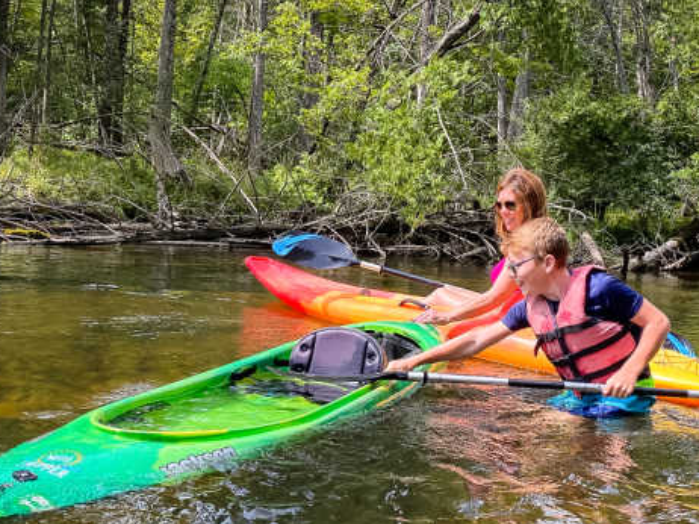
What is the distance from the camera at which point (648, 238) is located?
1495cm

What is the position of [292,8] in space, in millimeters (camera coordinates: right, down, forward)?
(-1037, -4647, 14738)

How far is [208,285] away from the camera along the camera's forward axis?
882cm

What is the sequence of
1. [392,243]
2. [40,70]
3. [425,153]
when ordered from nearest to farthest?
1. [425,153]
2. [392,243]
3. [40,70]

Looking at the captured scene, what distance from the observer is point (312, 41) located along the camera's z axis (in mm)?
14523

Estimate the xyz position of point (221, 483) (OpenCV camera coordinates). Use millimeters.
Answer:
(-498, 863, 3062)

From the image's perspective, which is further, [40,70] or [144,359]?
[40,70]

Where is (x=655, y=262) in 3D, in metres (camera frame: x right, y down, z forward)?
(5.55, 0.01, 14.19)

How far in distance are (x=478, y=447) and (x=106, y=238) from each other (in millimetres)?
8254

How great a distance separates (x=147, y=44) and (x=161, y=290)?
17631mm

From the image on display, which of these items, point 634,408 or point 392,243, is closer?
point 634,408

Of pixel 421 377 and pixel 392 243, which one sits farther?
pixel 392 243

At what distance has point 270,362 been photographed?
4444mm

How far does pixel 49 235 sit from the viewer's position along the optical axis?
1115cm

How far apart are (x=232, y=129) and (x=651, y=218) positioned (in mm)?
8748

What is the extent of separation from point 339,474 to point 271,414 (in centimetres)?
68

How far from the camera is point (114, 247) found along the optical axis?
38.5 feet

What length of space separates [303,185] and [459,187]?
7.72 ft

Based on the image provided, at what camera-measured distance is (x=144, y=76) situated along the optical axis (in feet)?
69.6

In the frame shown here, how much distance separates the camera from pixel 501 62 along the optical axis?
1295 cm

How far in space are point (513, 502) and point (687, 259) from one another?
12.5 meters

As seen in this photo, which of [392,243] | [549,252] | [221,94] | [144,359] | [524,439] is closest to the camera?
[549,252]

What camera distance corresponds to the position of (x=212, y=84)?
2119cm
